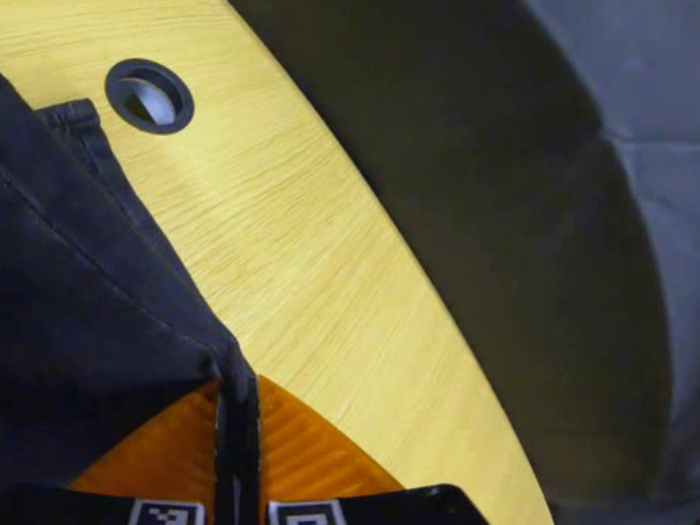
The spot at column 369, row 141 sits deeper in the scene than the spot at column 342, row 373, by 6.9 cm.
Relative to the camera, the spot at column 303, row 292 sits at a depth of 24.2 cm.
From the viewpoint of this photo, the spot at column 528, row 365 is 36.5 cm away.
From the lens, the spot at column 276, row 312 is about 22.1 cm away.
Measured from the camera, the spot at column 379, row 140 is 30.8 cm away.
